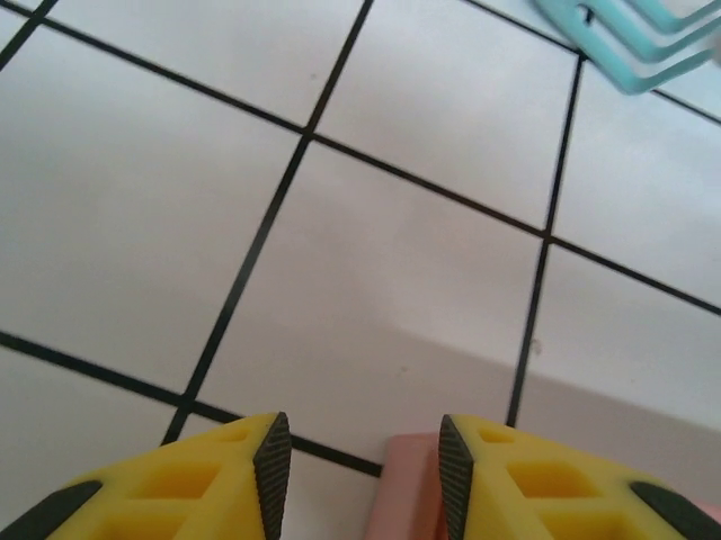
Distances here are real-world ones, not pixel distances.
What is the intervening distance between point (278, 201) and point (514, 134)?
0.103 metres

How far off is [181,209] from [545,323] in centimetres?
13.3

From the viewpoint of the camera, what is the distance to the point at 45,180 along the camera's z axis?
0.137 m

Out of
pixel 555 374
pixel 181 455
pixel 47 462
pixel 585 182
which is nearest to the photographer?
pixel 181 455

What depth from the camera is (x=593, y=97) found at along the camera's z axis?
201 mm

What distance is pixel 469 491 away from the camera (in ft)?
0.238

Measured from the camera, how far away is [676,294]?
18.0cm

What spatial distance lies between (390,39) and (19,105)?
13.6 cm

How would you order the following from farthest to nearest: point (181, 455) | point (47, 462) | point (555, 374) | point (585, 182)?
point (585, 182), point (555, 374), point (47, 462), point (181, 455)

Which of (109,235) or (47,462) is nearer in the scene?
(47,462)

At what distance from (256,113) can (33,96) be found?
2.80 inches

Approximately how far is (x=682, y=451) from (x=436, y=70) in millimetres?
174

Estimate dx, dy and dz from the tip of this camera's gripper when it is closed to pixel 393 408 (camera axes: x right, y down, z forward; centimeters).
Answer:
(1.0, 0.9, 4.7)

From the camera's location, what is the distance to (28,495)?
0.114m

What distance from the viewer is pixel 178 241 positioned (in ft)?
0.462

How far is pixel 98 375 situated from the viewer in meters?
0.125

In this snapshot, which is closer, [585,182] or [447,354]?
[447,354]

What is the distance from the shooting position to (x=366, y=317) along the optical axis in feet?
0.485

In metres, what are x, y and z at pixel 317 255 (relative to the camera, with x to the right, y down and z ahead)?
(-0.014, -0.006, 0.150)

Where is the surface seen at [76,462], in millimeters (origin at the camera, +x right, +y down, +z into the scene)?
(-76, 51, 118)

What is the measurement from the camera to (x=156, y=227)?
0.461 feet

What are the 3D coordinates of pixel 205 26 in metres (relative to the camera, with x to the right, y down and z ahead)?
(-0.057, -0.093, 0.166)

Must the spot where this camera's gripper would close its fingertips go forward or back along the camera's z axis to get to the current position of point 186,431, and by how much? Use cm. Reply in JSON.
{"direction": "forward", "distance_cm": 3.2}

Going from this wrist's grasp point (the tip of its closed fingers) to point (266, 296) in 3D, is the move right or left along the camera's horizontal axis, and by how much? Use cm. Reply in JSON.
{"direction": "left", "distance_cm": 3.1}

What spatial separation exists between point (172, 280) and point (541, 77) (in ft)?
0.578

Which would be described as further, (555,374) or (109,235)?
(555,374)

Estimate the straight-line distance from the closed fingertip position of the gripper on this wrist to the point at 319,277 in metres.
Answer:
0.065
